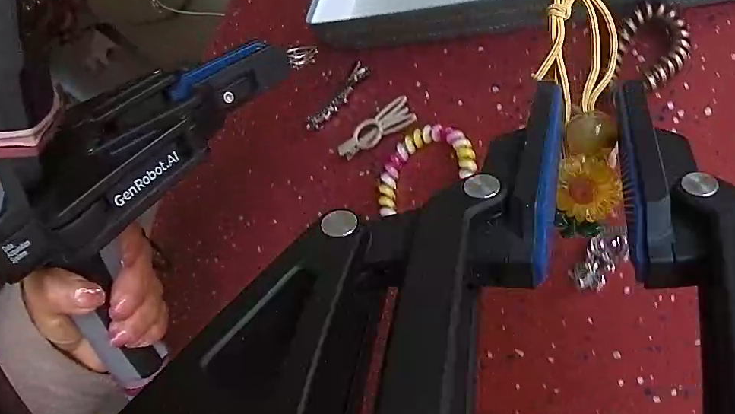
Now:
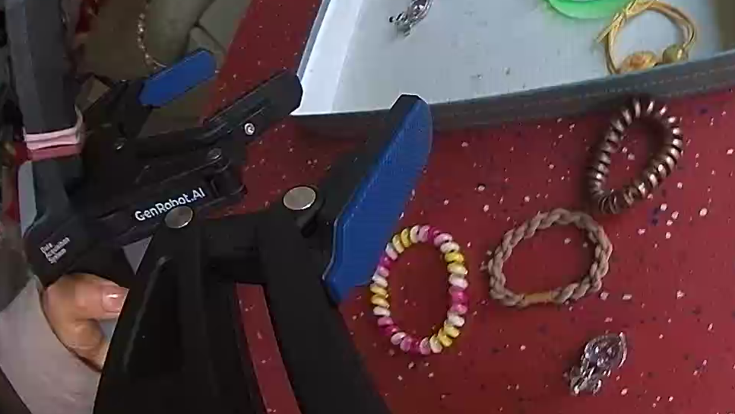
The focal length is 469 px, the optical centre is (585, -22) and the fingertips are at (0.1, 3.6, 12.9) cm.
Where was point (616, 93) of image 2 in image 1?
out of view
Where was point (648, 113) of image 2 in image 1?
[659, 15]
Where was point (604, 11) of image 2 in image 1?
out of view
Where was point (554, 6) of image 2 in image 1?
out of view
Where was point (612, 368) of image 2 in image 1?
[616, 264]
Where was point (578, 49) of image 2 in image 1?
out of view
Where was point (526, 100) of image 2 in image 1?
[541, 0]
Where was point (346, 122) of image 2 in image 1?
[365, 26]
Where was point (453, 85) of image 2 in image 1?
out of view
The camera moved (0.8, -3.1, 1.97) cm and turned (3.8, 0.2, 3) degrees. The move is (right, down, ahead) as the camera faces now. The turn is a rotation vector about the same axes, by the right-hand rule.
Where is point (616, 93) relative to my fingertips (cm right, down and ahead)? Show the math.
In image 1: out of view, so can't triangulate
Depth by eye ≈ 21.7 cm
Right of the camera = (x − centre x) × depth / focal length = (616 − 585) × 21.7 / 469 = 1.4 cm
Down from the camera = (y − centre y) × depth / focal length = (93 − (-22)) × 21.7 / 469 = 5.3 cm
From the fingertips = (right, down, depth) − fingertips = (1.4, 5.3, 21.7) − (0.1, 3.6, 12.9) = (1.3, 1.7, 8.8) cm
Is that point where the fingertips would close? no
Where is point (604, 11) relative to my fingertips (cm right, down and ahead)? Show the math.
In image 1: out of view, so can't triangulate
Depth by eye ≈ 26.5 cm
Right of the camera = (x − centre x) × depth / focal length = (604 − 585) × 26.5 / 469 = 1.1 cm
Down from the camera = (y − centre y) × depth / focal length = (11 − (-22)) × 26.5 / 469 = 1.9 cm
From the fingertips = (right, down, depth) − fingertips = (1.1, 1.9, 26.5) − (0.1, 3.6, 12.9) = (1.0, -1.7, 13.6) cm
Is that point where the fingertips would close? no
